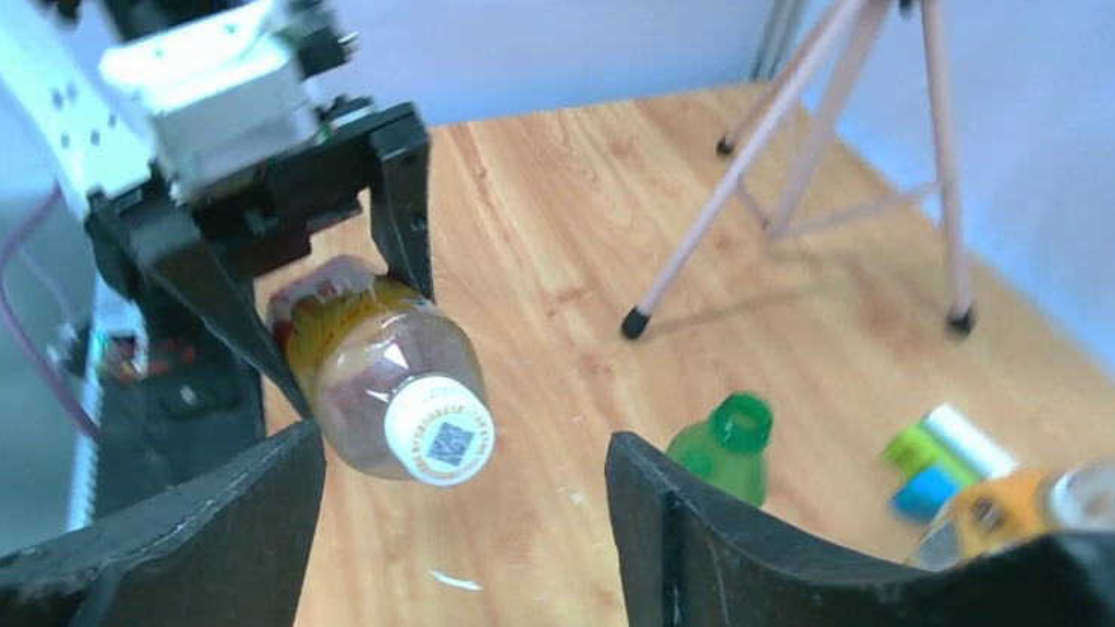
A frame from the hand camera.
Tap the green bottle at <715, 447> on its side farthest from the white cap at <440, 427>. Does it scoot right or left as the camera sees it?
Answer: left
Suppose a hand passes sideways just in front of the lens, blocking the white cap at <440, 427> earlier than the green bottle at <715, 447>. From which side, left or right, did it enter?
Answer: left
In a nearest-first ordering of the green bottle at <715, 447> and the white cap at <440, 427> by distance from the camera, would placing the white cap at <440, 427> first be correct or wrong?
Answer: correct
Suppose a radar at the camera lens pinged once. Would the echo off the green bottle at <715, 447> arrive after the echo off the white cap at <440, 427>?
Answer: yes
